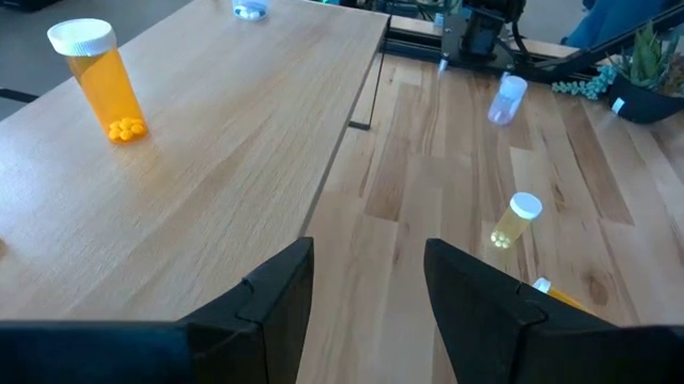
Query: Hey, how would you shift the yellow bottle @ [526, 207] so it ends up where the white bottle cap @ [81, 36] is? Use the camera's left/right, up/down and forward/back. A rough figure will do.
Result: Left: 29 centimetres, then up: 9 centimetres, then back: 15 centimetres.
Query: Looking at this image, is the yellow bottle too wide for a gripper whose fingers open to 5 centimetres?
Result: No.
